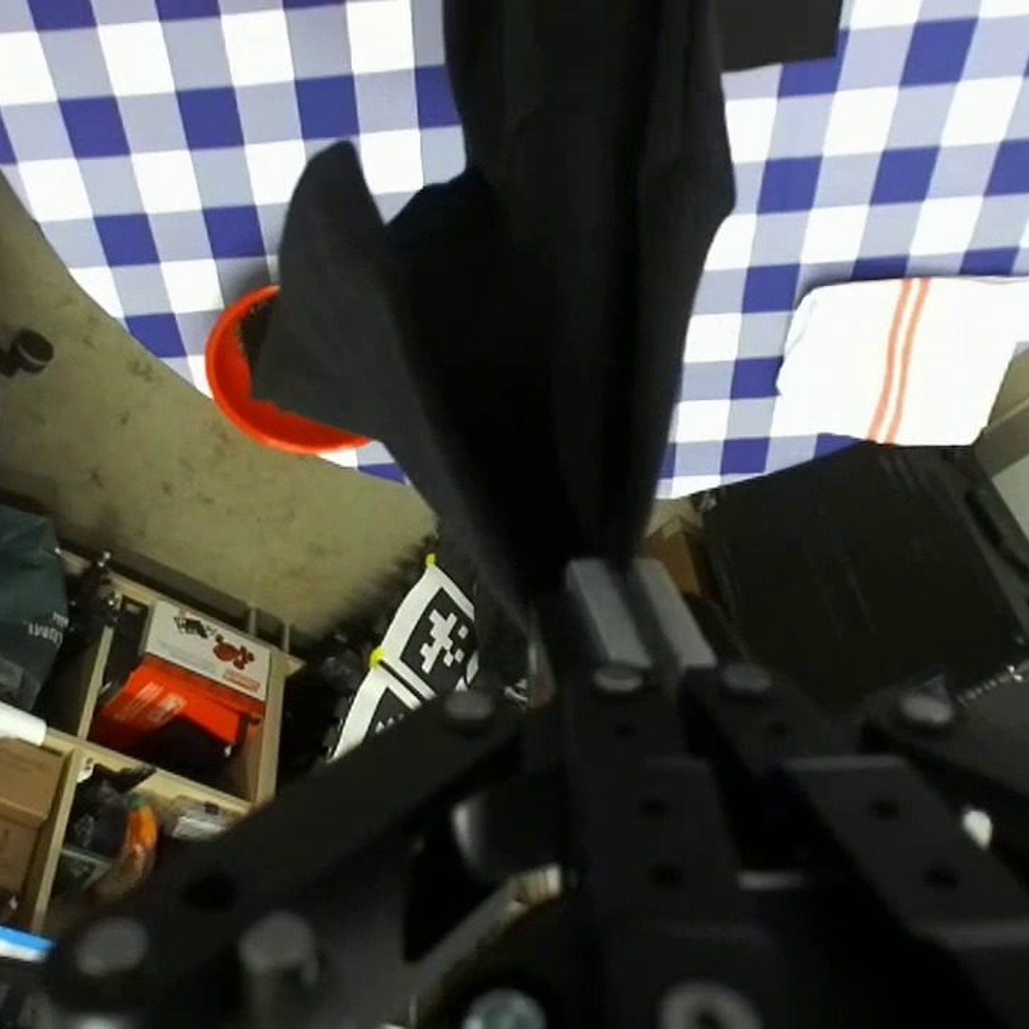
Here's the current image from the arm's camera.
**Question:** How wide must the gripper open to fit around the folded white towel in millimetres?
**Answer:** 194

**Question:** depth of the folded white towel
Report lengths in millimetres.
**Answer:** 884

